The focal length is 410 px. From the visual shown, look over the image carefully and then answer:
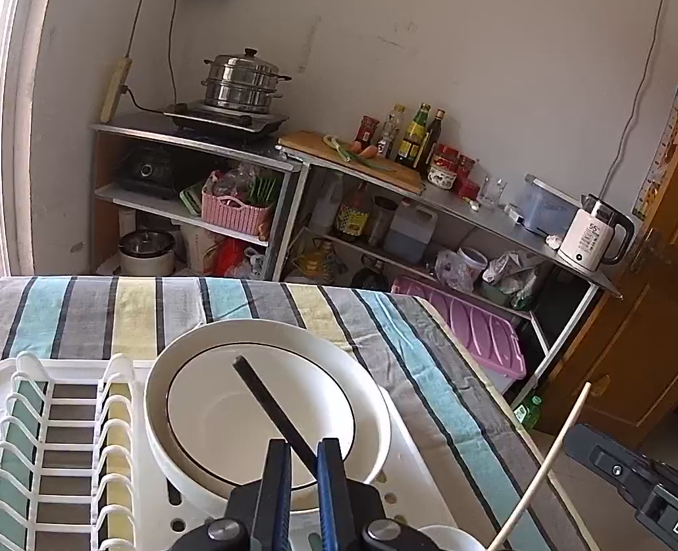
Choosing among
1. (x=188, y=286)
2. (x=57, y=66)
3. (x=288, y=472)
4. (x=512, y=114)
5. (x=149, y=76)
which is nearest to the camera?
(x=288, y=472)

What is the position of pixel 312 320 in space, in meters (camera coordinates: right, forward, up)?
(-0.030, 0.460, -0.052)

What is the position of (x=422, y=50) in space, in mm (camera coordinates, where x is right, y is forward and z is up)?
(325, 1355, 871)

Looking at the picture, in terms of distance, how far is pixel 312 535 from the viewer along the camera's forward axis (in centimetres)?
23.2

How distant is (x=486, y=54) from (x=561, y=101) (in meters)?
0.343

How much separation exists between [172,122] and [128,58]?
0.953 ft

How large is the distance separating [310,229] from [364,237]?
0.210 meters

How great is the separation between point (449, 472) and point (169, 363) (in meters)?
0.259

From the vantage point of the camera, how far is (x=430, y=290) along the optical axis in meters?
1.571

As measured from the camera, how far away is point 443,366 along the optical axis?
0.467 metres

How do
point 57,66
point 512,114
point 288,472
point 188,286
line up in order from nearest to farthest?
point 288,472 < point 188,286 < point 57,66 < point 512,114

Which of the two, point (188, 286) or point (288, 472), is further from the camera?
point (188, 286)

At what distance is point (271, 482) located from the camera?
0.298ft

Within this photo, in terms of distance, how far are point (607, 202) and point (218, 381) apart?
1.780 m

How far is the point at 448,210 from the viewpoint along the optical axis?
1.130m

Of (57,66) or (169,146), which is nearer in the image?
(57,66)

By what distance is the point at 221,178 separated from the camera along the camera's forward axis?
49.56 inches

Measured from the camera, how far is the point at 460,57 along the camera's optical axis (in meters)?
1.342

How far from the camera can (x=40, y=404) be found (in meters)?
0.237

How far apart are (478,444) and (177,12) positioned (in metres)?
1.707

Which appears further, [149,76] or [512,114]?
[512,114]

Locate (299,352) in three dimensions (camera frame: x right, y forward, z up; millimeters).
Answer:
(-28, 285, -55)

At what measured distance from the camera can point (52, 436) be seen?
22.4 cm
